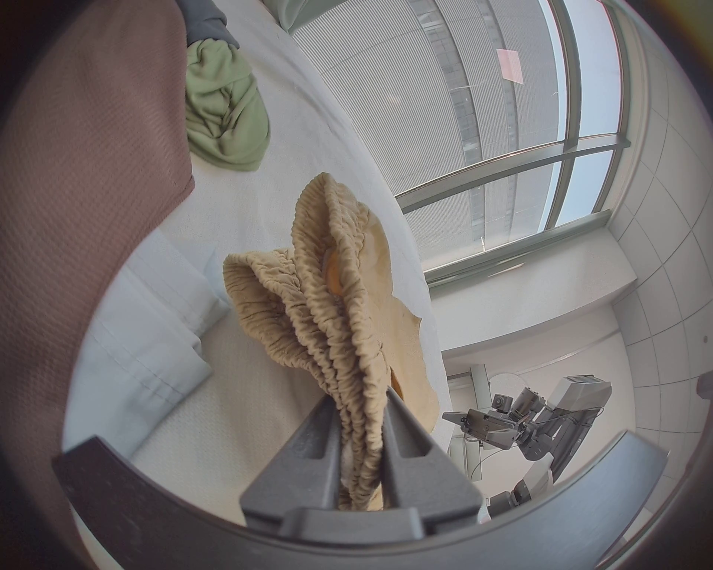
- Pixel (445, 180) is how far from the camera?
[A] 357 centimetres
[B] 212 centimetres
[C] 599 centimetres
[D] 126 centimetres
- [D]
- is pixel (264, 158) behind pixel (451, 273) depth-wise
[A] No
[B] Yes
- [A]
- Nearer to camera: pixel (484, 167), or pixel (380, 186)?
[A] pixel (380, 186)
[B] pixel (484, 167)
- [A]
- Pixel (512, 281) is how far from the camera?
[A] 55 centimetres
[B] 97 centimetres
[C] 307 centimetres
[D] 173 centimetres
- [D]
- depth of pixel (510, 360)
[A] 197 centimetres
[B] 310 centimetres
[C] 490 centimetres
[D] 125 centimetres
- [A]
